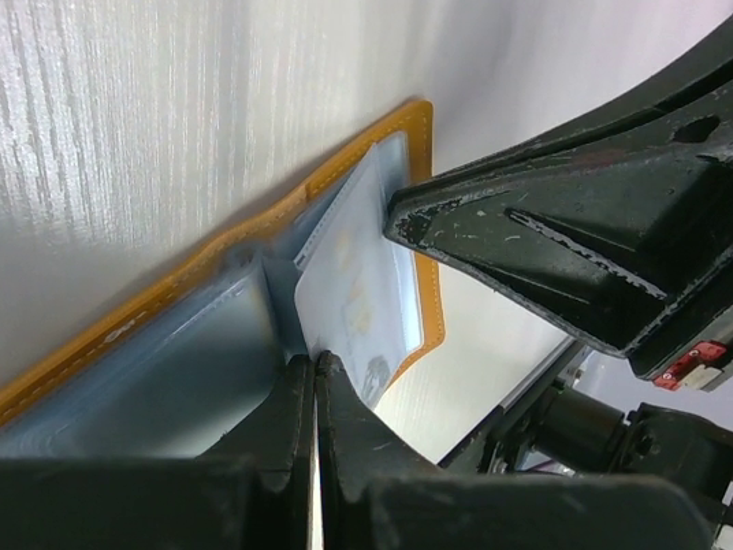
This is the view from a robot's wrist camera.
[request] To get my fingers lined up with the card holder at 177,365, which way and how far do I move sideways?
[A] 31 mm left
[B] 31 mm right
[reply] [A] 31 mm left
